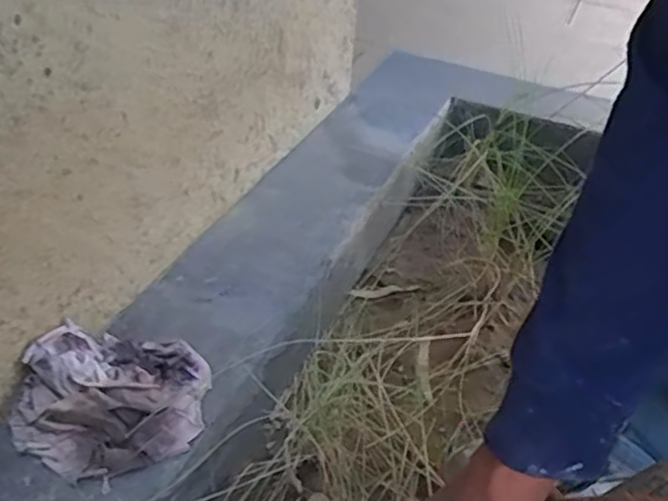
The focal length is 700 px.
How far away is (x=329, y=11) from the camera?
3.151 ft

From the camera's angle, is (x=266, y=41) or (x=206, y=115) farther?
(x=266, y=41)

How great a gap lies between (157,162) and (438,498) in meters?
0.44

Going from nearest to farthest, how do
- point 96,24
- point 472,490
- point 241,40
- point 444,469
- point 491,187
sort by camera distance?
1. point 472,490
2. point 96,24
3. point 444,469
4. point 241,40
5. point 491,187

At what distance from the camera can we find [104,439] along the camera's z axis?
0.55m

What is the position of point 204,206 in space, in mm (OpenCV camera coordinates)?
(-144, -49, 790)

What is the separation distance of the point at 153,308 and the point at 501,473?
1.435 ft

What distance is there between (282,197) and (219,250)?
0.14 meters

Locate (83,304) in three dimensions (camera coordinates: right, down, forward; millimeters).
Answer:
(-224, 49, 636)

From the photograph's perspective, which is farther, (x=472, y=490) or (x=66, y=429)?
(x=66, y=429)

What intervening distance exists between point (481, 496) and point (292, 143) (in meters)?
0.69

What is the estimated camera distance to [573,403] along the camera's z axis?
33.5 cm

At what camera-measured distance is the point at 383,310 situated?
89.4 centimetres

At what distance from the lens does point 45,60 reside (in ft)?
1.67

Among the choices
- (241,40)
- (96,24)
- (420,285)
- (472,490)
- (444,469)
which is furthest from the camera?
(420,285)

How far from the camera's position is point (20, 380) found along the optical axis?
57.7cm

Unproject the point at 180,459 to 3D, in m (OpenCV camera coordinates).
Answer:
(-0.122, 0.165, 0.557)

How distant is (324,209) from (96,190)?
333mm

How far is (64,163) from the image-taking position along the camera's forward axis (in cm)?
55.8

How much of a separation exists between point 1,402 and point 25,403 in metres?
0.02

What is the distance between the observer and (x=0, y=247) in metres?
0.52

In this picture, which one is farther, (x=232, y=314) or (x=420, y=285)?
(x=420, y=285)

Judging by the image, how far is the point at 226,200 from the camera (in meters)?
0.84
